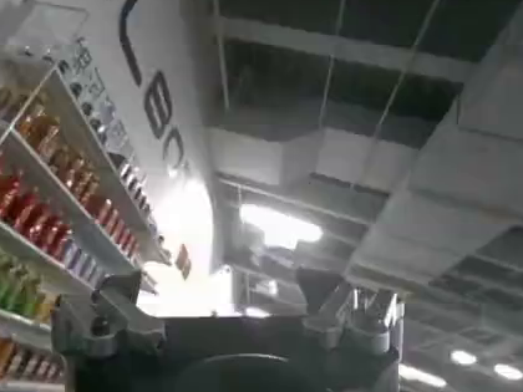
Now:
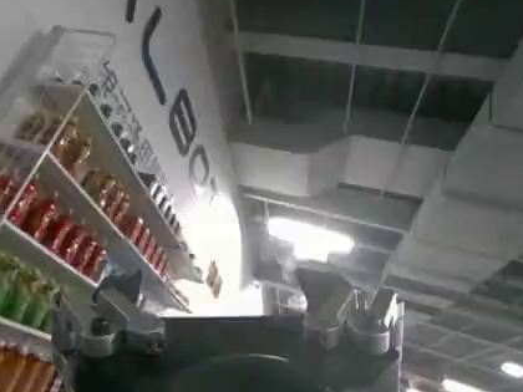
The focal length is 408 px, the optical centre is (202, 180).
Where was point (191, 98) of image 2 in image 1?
[167, 81]
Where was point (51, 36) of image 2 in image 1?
[22, 8]
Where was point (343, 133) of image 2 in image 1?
[317, 125]
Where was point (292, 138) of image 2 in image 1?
[267, 127]
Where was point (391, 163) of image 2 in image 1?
[362, 157]
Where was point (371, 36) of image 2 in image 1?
[350, 31]
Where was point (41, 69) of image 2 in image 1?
[9, 41]
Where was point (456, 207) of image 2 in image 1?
[420, 203]
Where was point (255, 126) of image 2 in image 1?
[232, 112]
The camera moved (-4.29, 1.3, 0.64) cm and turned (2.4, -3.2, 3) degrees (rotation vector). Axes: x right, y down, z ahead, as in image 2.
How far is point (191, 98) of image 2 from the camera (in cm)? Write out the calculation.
Match in image 1: (167, 81)
Lens distortion: small
Corrected for the turn = (167, 81) rotated by (-2.4, 3.2, -3) degrees = (185, 101)
Shift in x = 185 - 191 = -6 px, too small to triangulate
Depth ≈ 348.2 cm
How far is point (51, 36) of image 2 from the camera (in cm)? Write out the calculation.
Match in image 1: (22, 8)
Lens distortion: small
Corrected for the turn = (22, 8) rotated by (-2.4, 3.2, -3) degrees = (43, 40)
Shift in x = 43 - 51 = -8 px, too small to triangulate
Depth ≈ 179.4 cm
